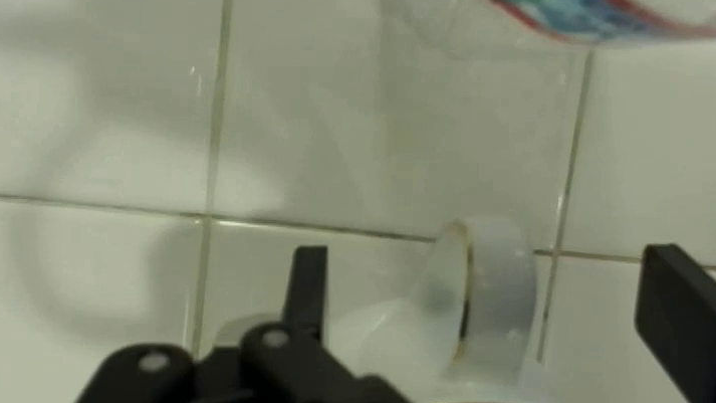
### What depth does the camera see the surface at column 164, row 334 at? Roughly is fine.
23 cm

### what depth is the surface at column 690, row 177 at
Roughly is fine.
23 cm

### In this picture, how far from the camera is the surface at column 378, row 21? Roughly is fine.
22 cm

